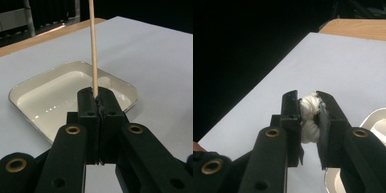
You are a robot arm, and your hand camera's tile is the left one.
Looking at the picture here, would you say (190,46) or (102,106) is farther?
(190,46)

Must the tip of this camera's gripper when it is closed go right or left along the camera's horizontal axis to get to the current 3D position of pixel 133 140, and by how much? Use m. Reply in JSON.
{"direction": "right", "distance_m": 0.017}

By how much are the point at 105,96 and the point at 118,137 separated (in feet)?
0.081

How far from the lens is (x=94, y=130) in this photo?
0.252ft

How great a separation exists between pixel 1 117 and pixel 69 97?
0.337 feet

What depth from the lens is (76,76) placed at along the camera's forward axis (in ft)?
1.043

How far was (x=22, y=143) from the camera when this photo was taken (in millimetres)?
205

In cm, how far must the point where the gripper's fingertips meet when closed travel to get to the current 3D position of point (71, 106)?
14.7

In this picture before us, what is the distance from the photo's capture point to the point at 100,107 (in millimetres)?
84

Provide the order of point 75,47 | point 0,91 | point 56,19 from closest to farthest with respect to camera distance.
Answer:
point 0,91 → point 75,47 → point 56,19

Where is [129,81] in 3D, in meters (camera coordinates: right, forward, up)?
(0.056, 0.314, 0.026)

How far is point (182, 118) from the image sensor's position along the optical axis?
25.1cm

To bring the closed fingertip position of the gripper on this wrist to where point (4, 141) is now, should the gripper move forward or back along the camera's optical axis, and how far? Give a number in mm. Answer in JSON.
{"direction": "forward", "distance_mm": 91}

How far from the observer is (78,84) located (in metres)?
0.301

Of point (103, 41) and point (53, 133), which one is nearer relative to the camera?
point (53, 133)

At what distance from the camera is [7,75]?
0.317 m

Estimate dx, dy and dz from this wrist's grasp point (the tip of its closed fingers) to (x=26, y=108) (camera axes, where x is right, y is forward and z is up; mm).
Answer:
(-101, 135, -10)

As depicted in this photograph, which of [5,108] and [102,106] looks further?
[5,108]

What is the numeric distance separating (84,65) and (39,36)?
0.276 meters

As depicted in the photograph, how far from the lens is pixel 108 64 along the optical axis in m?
0.357

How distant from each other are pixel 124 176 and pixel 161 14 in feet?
3.121

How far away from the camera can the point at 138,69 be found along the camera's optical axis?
1.134 feet

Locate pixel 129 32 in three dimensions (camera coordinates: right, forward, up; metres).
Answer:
(0.088, 0.493, 0.176)

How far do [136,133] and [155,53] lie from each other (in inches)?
14.25

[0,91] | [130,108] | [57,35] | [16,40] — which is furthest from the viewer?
[16,40]

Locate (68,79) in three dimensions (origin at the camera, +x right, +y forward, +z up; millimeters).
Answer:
(-50, 310, 31)

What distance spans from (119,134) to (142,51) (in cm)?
36.4
